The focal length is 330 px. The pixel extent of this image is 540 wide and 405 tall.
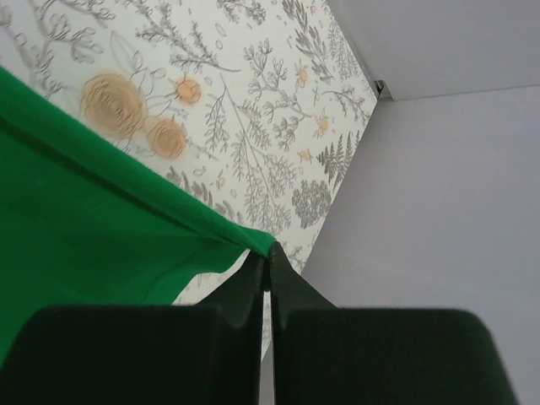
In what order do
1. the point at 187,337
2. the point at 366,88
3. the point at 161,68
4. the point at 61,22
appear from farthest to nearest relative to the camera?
the point at 366,88
the point at 161,68
the point at 61,22
the point at 187,337

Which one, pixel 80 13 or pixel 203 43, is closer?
pixel 80 13

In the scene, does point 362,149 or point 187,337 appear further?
point 362,149

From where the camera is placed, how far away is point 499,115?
0.368 m

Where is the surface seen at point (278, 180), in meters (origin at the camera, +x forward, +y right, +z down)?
(0.319, 0.007, -0.025)

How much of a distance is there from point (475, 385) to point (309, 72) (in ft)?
1.117

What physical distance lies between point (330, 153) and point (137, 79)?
22.2cm

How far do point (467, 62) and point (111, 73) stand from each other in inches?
14.72

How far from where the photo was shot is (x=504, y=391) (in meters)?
0.029

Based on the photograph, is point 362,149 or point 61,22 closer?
point 61,22

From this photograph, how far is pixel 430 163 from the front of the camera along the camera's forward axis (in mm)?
386

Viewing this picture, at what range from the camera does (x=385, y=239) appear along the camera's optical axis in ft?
1.208

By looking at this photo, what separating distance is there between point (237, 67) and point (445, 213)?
25.4 cm

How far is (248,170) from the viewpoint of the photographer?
29.2 centimetres

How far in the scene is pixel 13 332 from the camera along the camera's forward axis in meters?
0.178

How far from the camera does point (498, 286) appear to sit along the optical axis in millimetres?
286

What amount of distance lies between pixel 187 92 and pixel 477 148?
0.314 meters

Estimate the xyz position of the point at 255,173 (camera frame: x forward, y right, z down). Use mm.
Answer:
(298, -13, -29)

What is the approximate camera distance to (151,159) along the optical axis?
228 millimetres

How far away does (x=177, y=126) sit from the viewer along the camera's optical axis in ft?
0.785

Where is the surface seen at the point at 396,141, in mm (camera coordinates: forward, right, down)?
(432, 166, -85)

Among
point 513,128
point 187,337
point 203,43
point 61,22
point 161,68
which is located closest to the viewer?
point 187,337

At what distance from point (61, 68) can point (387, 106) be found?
41.5cm
